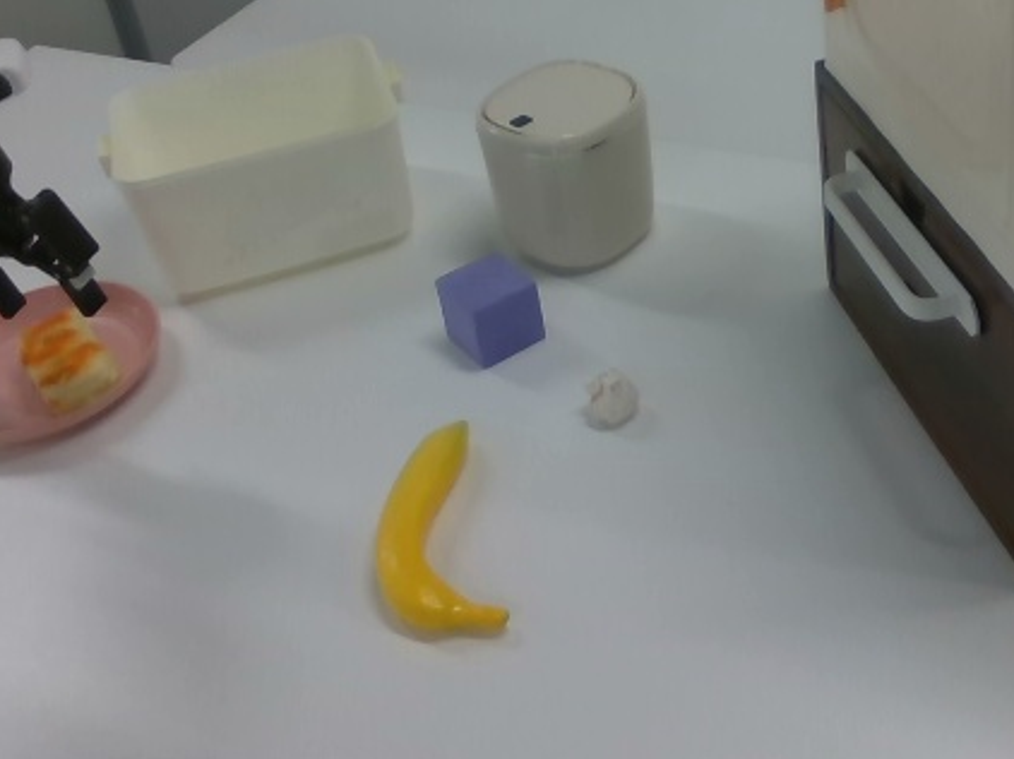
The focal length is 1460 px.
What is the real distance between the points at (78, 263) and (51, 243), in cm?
2.3
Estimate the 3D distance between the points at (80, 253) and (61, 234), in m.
0.02
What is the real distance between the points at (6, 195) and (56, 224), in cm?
4.1
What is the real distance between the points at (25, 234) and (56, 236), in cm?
4.2
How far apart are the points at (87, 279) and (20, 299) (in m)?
0.10
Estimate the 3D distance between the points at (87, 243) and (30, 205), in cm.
5.0
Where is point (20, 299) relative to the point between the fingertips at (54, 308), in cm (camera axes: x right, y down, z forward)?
-3.6, -0.6, 2.5
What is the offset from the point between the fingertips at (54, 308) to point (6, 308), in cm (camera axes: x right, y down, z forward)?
-4.2, 0.1, 1.3
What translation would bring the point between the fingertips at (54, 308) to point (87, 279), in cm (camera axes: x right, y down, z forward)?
4.0, -2.4, -4.1
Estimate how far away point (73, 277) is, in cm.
106.7
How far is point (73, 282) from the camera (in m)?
1.07
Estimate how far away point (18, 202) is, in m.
1.05
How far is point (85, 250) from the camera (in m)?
1.06
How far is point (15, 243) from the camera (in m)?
1.05
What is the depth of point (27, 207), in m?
1.03
